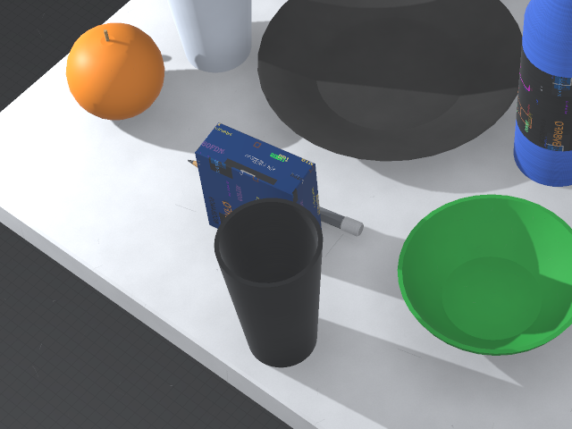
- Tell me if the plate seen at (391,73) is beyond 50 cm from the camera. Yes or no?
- Yes
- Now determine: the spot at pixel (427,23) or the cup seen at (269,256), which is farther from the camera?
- The spot at pixel (427,23)
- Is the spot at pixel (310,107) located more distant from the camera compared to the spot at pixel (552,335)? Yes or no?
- Yes
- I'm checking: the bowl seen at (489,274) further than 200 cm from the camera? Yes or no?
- No
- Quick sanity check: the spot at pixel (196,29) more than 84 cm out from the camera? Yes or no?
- Yes
